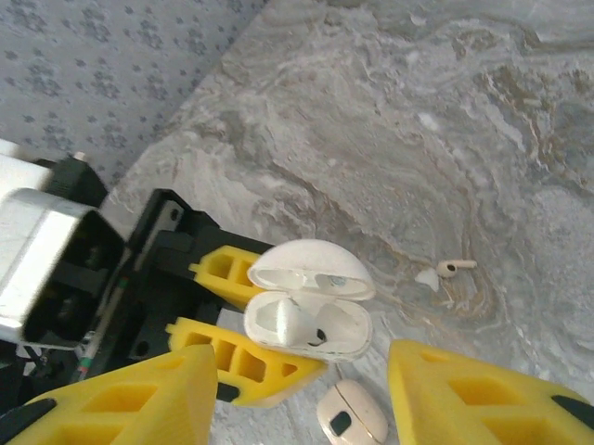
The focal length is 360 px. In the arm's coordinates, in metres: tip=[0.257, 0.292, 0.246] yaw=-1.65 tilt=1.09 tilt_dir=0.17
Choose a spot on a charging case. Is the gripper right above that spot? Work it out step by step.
Charging case: pixel (316, 273)
Going straight down, the gripper lands at: (436, 425)
Gap right in the picture ≈ -0.003 m
Gap up in the picture ≈ 0.034 m
Picture right, in the arm's axes = (cos(yaw), sin(yaw)) = (cos(-1.65), sin(-1.65)) = (-0.079, -0.997)
Picture up, in the arm's axes = (-sin(yaw), cos(yaw)) = (0.997, -0.079)
Move = gap right · picture right + gap up · picture up = -0.003 · (-0.079, -0.997) + 0.034 · (0.997, -0.079) = (0.034, 0.000) m
Goal = tip + move = (0.257, 0.292) + (0.034, 0.000) = (0.291, 0.292) m
Length of the move = √(0.034² + 0.000²) = 0.034 m
Lined up (within 0.02 m)? 0.034 ≥ 0.02, so no
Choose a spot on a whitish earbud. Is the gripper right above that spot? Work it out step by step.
Whitish earbud: pixel (298, 328)
Going straight down, the gripper lands at: (436, 425)
Gap right in the picture ≈ -0.013 m
Gap up in the picture ≈ 0.018 m
Picture right, in the arm's axes = (cos(yaw), sin(yaw)) = (cos(-1.65), sin(-1.65)) = (-0.079, -0.997)
Picture up, in the arm's axes = (-sin(yaw), cos(yaw)) = (0.997, -0.079)
Move = gap right · picture right + gap up · picture up = -0.013 · (-0.079, -0.997) + 0.018 · (0.997, -0.079) = (0.019, 0.012) m
Goal = tip + move = (0.257, 0.292) + (0.019, 0.012) = (0.276, 0.304) m
Length of the move = √(0.019² + 0.012²) = 0.022 m
Lined up (within 0.02 m)? 0.022 ≥ 0.02, so no
